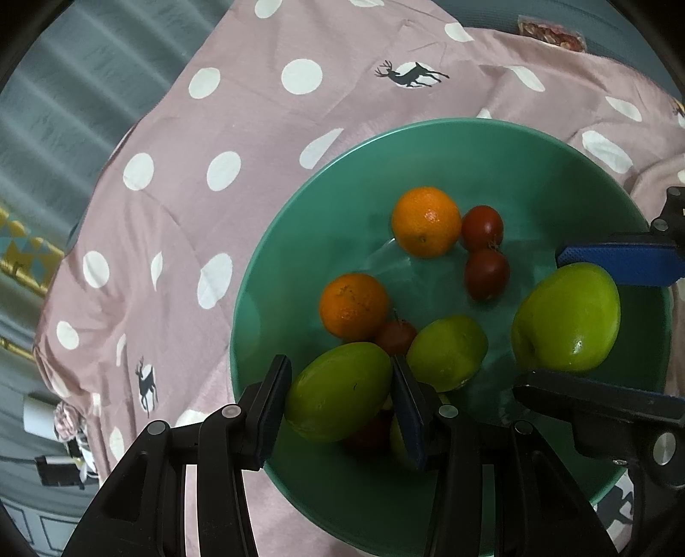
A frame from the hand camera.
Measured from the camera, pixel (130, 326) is 383 millimeters away.
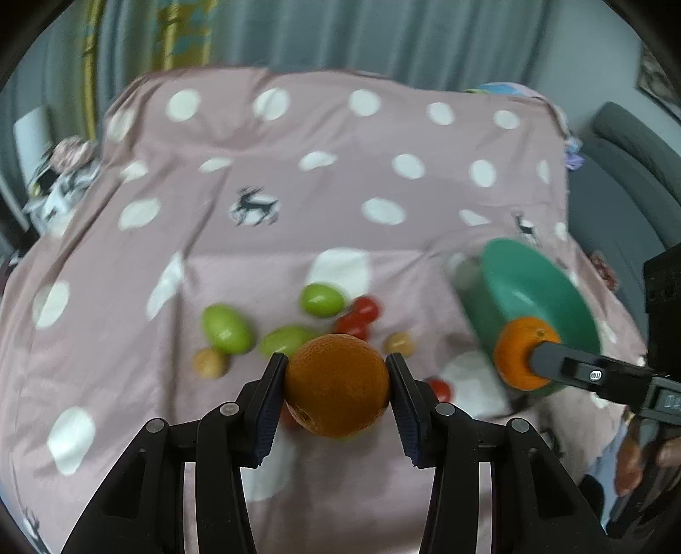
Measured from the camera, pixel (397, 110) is 491 millimeters away.
